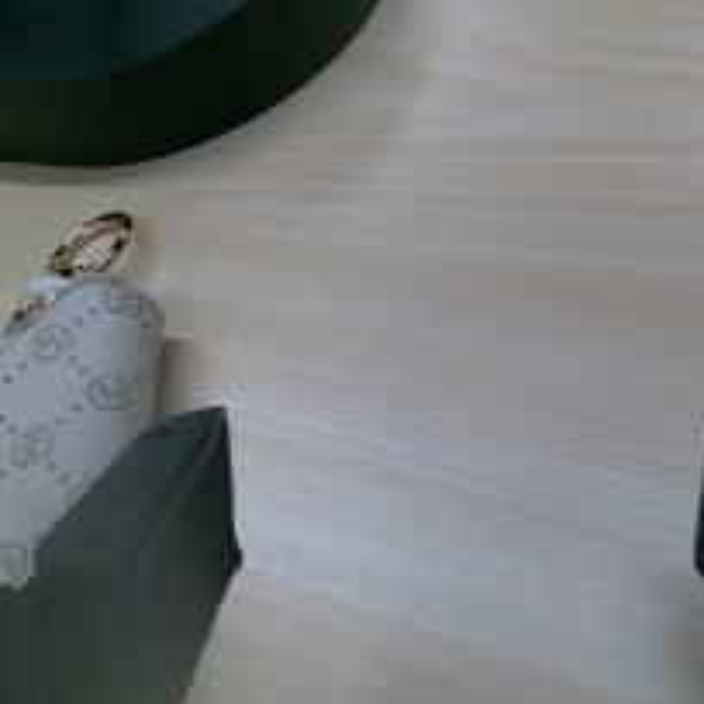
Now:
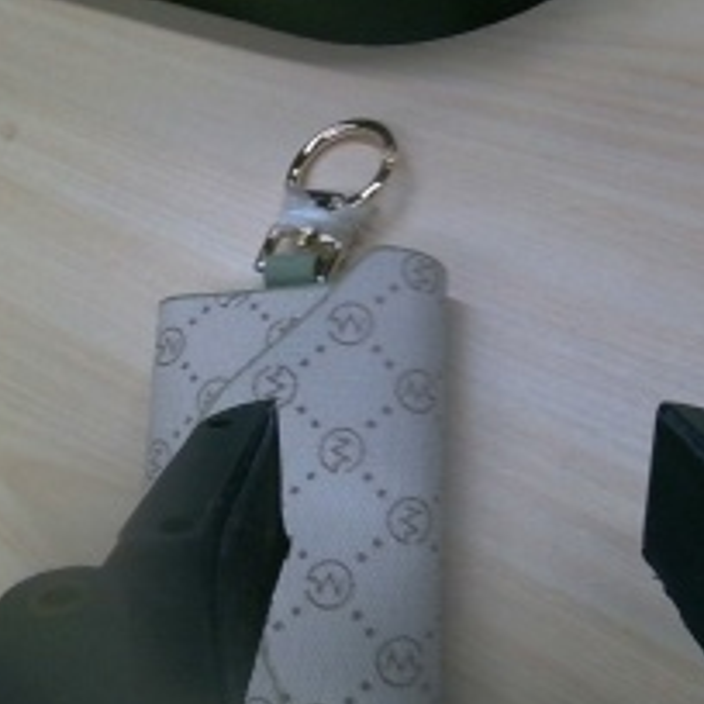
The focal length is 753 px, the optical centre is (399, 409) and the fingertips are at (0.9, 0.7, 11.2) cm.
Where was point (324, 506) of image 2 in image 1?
[11, 497]
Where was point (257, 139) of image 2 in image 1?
[31, 247]
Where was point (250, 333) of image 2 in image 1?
out of view
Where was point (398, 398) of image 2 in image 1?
[88, 398]
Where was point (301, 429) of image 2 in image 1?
[0, 435]
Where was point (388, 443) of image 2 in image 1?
[74, 435]
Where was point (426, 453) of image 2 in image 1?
[114, 444]
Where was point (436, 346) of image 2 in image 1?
[134, 358]
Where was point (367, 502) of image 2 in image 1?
[51, 488]
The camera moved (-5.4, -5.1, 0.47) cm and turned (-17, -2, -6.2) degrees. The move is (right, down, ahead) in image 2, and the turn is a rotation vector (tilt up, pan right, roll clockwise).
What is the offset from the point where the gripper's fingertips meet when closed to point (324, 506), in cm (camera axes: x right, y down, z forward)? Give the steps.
In image 1: (11, 497)
Lens distortion: small
Corrected for the turn = (11, 497) rotated by (17, 2, 6.2) degrees = (42, 231)
Disparity in x = 42 - 324 = -282 px
Pixels from centre = 42 - 399 = -357 px
Depth = (focal length * move right - pixels from centre * move ahead) / disparity = (753 * (-5.4) - (-357) * 0.47) / (-282) = (-4066.2 - (-167.79)) / (-282) = -3898.41 / (-282) = 13.8 cm
Right of the camera = (x - centre x) * depth / focal length = (324 - 399) * 13.8 / 753 = -1.4 cm
Down from the camera = (y - centre y) * depth / focal length = (506 - 409) * 13.8 / 753 = 1.8 cm
From the fingertips = (right, down, depth) - fingertips = (-1.4, 1.8, 13.8) - (0.9, 0.7, 11.2) = (-2.3, 1.1, 2.6) cm
Between the fingers? no
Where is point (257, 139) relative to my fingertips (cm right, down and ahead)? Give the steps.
In image 1: (31, 247)
Lens distortion: small
Corrected for the turn = (31, 247) rotated by (17, 2, 6.2) degrees = (54, -49)
Disparity in x = 54 - 257 = -203 px
Pixels from centre = 54 - 399 = -345 px
Depth = (focal length * move right - pixels from centre * move ahead) / disparity = (753 * (-5.4) - (-345) * 0.47) / (-203) = (-4066.2 - (-162.15)) / (-203) = -3904.05 / (-203) = 19.2 cm
Right of the camera = (x - centre x) * depth / focal length = (257 - 399) * 19.2 / 753 = -3.6 cm
Down from the camera = (y - centre y) * depth / focal length = (139 - 409) * 19.2 / 753 = -6.9 cm
From the fingertips = (right, down, depth) - fingertips = (-3.6, -6.9, 19.2) - (0.9, 0.7, 11.2) = (-4.5, -7.6, 8.0) cm
Between the fingers? no
